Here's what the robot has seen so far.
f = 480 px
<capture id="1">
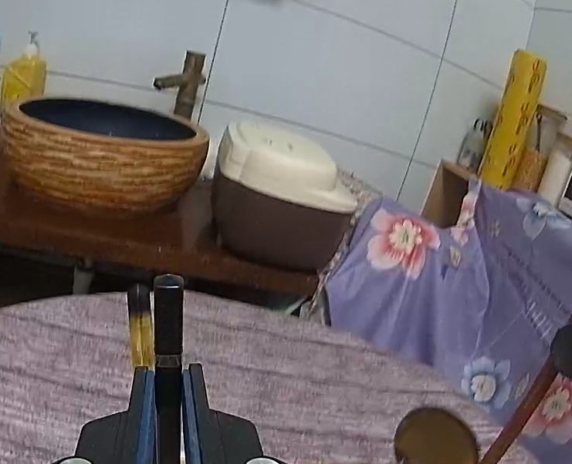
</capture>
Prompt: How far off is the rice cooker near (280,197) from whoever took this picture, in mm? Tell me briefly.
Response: 690 millimetres, roughly.

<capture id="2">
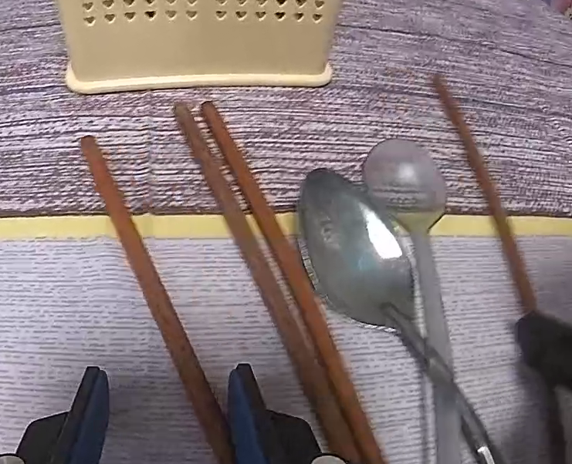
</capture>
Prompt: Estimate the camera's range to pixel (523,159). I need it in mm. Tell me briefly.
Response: I'd estimate 228 millimetres.

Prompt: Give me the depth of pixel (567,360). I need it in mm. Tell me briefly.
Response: Approximately 124 millimetres.

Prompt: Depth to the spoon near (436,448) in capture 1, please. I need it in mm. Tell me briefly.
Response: Close to 189 millimetres.

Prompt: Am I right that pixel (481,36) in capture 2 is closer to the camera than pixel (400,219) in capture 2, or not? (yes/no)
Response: No

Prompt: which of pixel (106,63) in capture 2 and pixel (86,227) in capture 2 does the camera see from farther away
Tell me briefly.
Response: That would be pixel (106,63) in capture 2.

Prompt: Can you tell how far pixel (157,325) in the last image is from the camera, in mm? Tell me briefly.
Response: Around 134 millimetres.

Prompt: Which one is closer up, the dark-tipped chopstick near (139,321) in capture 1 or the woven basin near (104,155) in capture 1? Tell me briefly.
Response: The dark-tipped chopstick is closer to the camera.

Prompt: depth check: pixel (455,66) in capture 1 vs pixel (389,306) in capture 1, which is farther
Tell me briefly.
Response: Pixel (455,66) in capture 1 is the farther one.

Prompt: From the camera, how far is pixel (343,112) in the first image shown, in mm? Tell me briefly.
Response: Its depth is about 1189 millimetres.

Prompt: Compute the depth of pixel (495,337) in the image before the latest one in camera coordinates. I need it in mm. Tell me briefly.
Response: About 954 millimetres.

